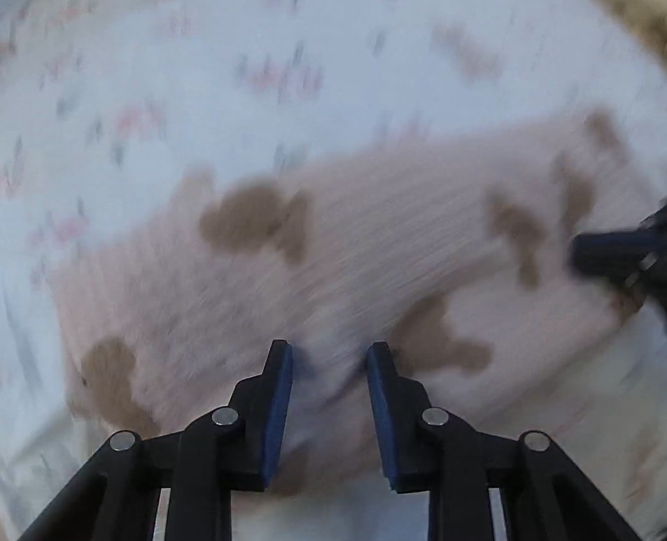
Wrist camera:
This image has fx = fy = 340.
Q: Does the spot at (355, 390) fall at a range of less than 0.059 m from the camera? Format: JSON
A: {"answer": false}
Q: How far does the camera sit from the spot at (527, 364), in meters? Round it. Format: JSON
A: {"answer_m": 0.13}
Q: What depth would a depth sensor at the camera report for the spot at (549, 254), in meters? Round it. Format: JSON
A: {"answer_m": 0.14}
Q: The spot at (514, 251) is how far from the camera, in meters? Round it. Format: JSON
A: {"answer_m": 0.14}
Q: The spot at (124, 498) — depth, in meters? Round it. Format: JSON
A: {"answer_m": 0.05}
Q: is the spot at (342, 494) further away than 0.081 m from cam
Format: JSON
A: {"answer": true}
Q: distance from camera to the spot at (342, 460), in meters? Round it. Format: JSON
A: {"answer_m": 0.12}
